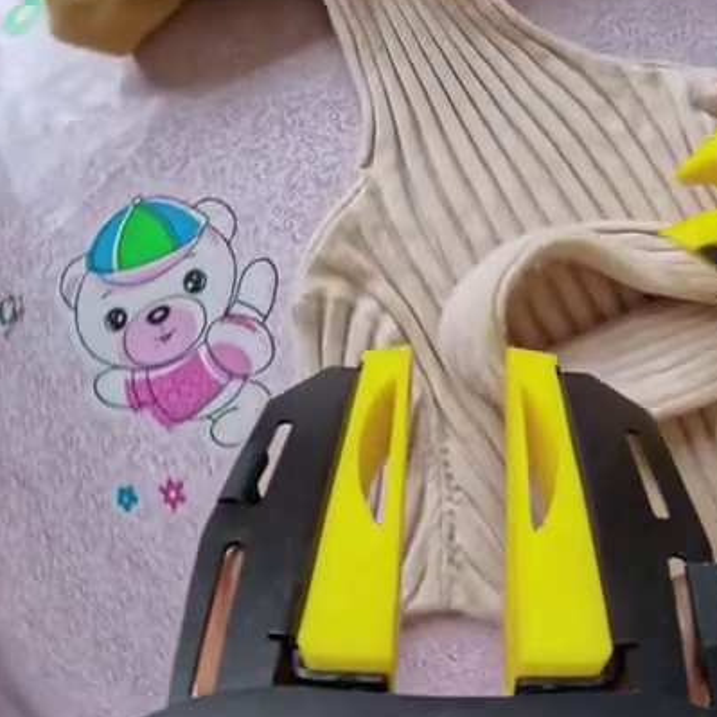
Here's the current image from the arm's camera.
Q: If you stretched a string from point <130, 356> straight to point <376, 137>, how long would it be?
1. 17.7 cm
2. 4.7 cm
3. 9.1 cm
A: 1. 17.7 cm
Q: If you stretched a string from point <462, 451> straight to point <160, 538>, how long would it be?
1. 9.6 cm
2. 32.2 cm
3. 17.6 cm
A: 3. 17.6 cm
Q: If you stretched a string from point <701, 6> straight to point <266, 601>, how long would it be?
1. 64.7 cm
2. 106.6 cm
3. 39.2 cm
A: 3. 39.2 cm
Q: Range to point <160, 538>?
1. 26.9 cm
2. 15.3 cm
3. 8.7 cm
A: 1. 26.9 cm
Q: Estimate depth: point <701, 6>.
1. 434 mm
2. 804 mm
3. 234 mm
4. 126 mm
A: 3. 234 mm
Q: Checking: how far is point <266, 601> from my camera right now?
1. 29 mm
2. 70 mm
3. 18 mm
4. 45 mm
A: 2. 70 mm
